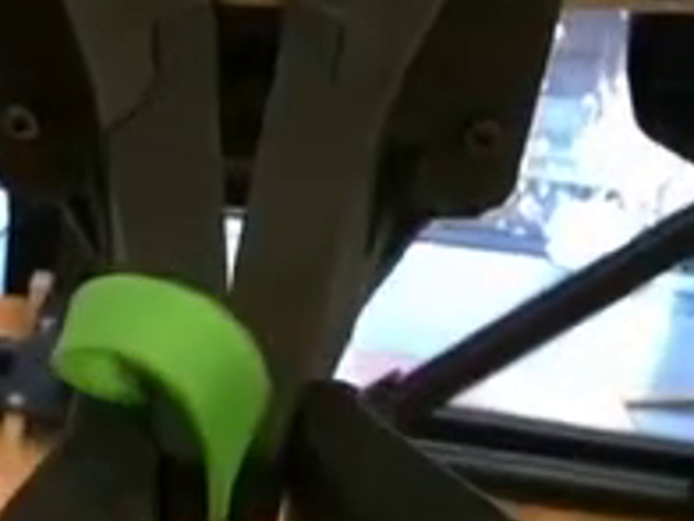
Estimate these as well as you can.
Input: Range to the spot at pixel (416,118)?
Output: 14.8 centimeters
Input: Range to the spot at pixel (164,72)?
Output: 12.4 centimeters
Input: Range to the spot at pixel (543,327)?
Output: 67.0 centimeters
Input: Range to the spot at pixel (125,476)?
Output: 8.2 centimeters
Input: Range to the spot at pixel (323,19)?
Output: 12.5 centimeters
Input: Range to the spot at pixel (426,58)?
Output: 14.2 centimeters
